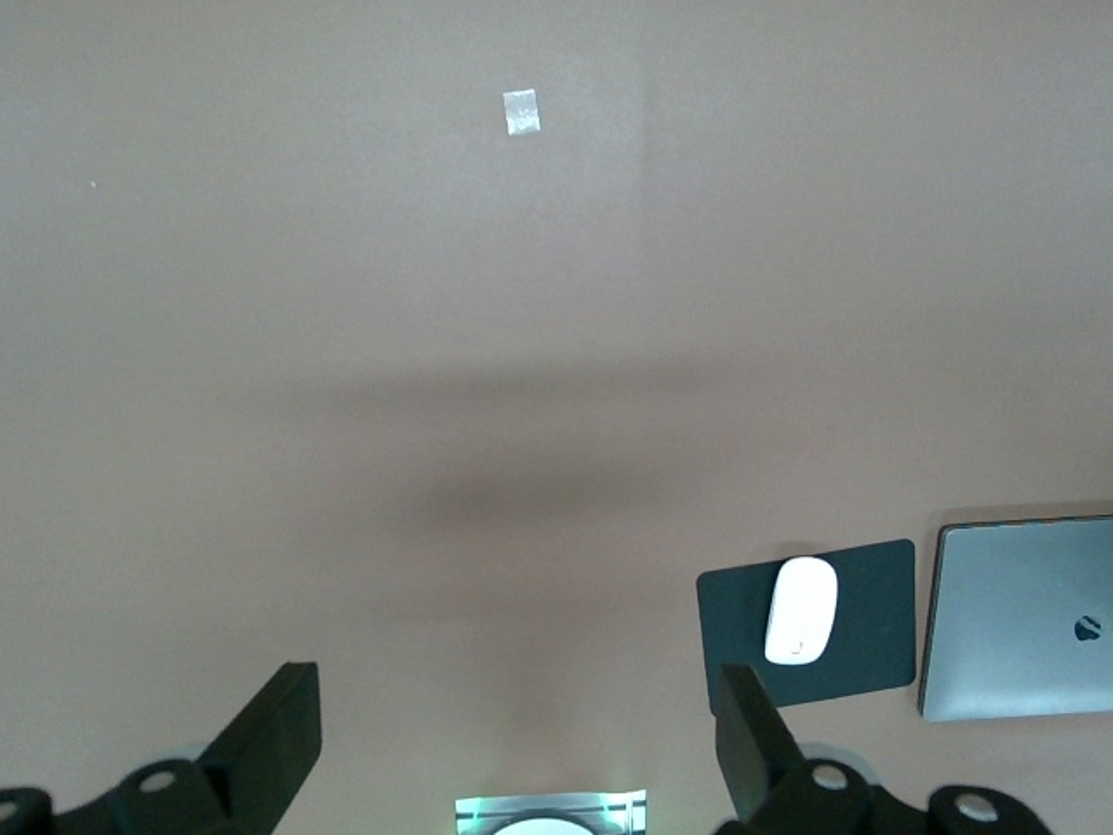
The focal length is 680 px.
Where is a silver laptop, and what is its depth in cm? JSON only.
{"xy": [1021, 595], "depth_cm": 63.7}
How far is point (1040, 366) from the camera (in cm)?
58.1
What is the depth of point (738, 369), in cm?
57.1
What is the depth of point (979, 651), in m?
0.65
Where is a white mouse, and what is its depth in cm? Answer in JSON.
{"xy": [806, 595], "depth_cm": 61.5}
